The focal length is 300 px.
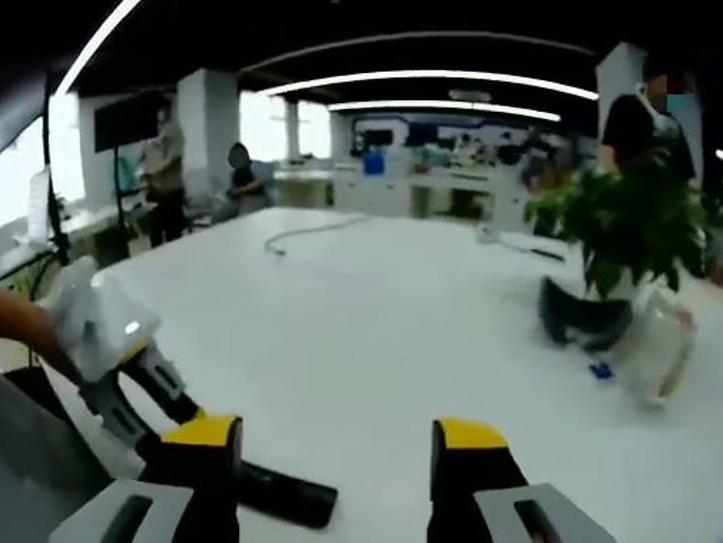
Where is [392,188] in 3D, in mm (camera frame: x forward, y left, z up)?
(2714, -297, 762)

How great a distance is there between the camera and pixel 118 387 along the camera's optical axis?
17.0 centimetres

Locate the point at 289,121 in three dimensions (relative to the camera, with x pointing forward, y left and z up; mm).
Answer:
(4855, 1233, 2711)

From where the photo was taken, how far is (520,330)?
45.1cm

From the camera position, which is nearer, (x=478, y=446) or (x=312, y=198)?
(x=478, y=446)

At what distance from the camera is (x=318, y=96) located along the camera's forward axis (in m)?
4.97

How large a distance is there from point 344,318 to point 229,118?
421.3 cm

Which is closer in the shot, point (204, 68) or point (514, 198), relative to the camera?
point (514, 198)

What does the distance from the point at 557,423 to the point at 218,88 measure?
4.56 metres

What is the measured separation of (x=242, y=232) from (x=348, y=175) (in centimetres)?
204.9

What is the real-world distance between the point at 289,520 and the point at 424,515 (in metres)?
0.11

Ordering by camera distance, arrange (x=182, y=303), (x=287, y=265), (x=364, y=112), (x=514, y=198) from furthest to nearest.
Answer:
1. (x=364, y=112)
2. (x=514, y=198)
3. (x=287, y=265)
4. (x=182, y=303)

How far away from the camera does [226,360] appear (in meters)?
0.38

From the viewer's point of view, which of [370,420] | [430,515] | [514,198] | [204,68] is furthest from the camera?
[204,68]

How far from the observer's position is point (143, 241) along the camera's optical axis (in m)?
1.93

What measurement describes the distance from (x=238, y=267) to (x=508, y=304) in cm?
61.1

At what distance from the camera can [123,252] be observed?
5.690 ft

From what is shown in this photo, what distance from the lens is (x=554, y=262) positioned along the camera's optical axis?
749mm

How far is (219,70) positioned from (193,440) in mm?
4602

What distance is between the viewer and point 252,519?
0.18 metres

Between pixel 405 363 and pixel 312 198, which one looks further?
pixel 312 198

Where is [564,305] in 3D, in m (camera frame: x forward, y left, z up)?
(0.417, -0.337, -0.054)

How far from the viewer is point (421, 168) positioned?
3.23 m
